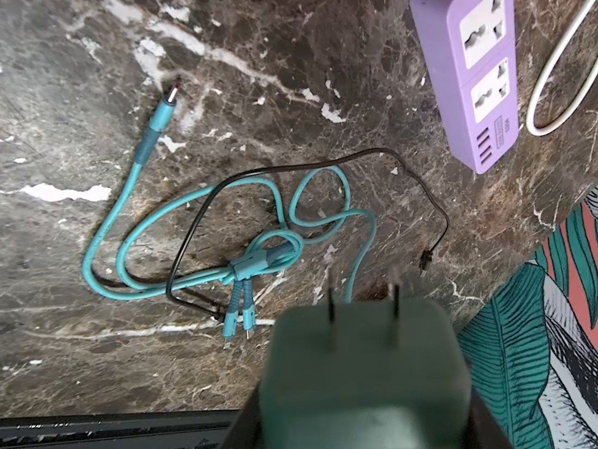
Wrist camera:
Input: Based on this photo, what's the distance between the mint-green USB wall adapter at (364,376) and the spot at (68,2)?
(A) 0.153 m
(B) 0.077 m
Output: (A)
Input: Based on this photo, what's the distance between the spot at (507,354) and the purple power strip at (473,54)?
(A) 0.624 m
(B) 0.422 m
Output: (A)
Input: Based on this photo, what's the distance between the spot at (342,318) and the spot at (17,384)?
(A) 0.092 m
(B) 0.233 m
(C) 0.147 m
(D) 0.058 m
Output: (B)
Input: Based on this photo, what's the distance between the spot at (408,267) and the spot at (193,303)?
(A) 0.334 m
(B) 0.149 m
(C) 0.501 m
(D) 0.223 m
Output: (D)
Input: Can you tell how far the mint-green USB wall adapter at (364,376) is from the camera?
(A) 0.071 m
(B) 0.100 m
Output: (A)
